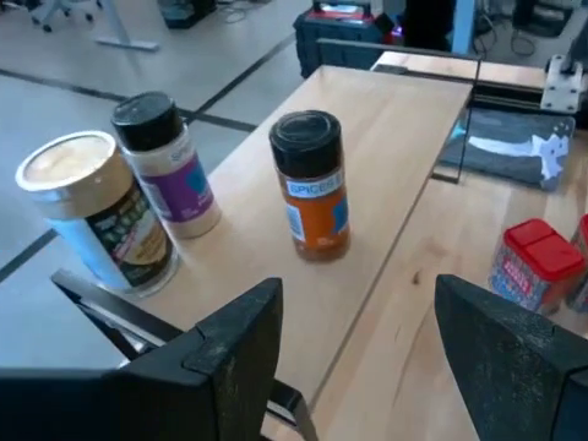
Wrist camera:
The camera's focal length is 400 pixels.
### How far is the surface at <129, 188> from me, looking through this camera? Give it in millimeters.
258

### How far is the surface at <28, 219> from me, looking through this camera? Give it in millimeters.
1969

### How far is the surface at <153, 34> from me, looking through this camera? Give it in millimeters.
3518

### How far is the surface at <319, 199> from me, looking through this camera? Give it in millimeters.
252

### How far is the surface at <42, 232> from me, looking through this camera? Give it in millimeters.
1894

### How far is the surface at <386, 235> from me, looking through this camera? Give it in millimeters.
307

